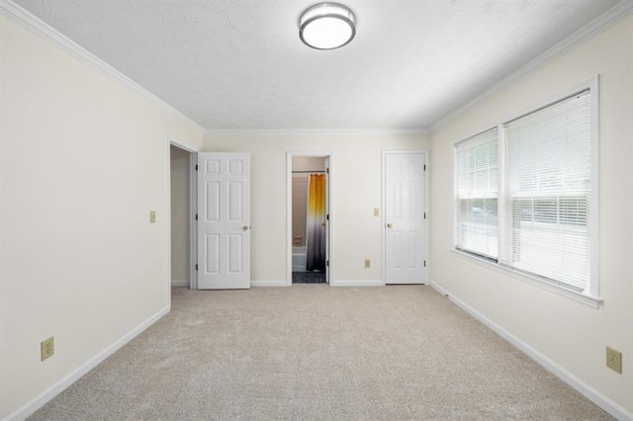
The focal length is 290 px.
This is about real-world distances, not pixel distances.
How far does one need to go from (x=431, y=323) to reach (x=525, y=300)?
36.0 inches

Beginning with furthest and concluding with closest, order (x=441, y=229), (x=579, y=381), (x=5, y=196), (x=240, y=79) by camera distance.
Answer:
(x=441, y=229) → (x=240, y=79) → (x=579, y=381) → (x=5, y=196)

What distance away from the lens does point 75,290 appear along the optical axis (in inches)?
82.2

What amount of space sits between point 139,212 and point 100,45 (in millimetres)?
1447

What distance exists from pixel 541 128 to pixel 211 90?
2951mm

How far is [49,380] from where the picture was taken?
1868 mm

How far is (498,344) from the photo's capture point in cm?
256

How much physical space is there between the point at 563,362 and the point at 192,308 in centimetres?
355

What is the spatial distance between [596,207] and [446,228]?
2172 mm

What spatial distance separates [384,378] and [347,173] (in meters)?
2.99

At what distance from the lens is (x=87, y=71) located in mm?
2205

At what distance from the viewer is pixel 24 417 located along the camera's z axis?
5.53 ft

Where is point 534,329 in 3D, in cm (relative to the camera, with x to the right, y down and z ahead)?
(175, 96, 233)

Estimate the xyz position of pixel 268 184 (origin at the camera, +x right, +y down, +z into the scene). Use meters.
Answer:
(-0.74, -0.40, 4.45)

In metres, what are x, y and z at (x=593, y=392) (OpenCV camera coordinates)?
(1.74, 1.15, 1.82)

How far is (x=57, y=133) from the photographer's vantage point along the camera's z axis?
194cm

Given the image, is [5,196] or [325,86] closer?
[5,196]

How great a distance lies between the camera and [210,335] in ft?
9.07

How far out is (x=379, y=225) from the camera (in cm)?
447

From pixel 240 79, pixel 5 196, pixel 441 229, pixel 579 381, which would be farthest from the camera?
pixel 441 229

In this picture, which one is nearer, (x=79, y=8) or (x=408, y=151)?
(x=79, y=8)

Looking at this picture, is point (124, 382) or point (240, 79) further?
point (240, 79)

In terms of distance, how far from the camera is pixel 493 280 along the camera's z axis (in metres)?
2.89
